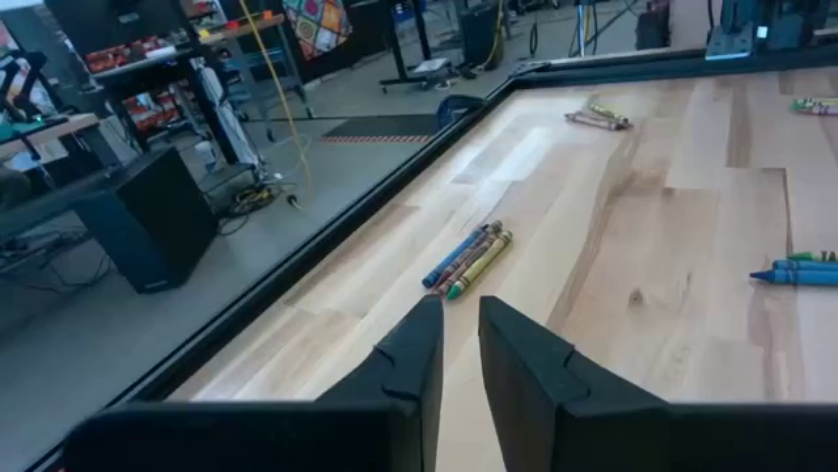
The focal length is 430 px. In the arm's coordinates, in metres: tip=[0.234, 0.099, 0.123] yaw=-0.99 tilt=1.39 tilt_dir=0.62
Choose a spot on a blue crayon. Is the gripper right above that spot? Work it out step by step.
Blue crayon: pixel (795, 277)
Where the gripper would land: below the picture
Gap right in the picture ≈ 0.196 m
Gap up in the picture ≈ 0.127 m
Picture right, in the arm's axes = (cos(yaw), sin(yaw)) = (cos(-0.99), sin(-0.99)) = (0.549, -0.836)
Picture up, in the arm's axes = (-sin(yaw), cos(yaw)) = (0.836, 0.549)
Move = gap right * picture right + gap up * picture up = 0.196 * (0.549, -0.836) + 0.127 * (0.836, 0.549) = (0.214, -0.094) m
New position = tip + move = (0.234, 0.099) + (0.214, -0.094) = (0.448, 0.005) m
Distance to move = sqrt(0.214^2 + (-0.094)^2) = 0.234 m
Lined up (within 0.02 m)? 0.234 >= 0.02, so no
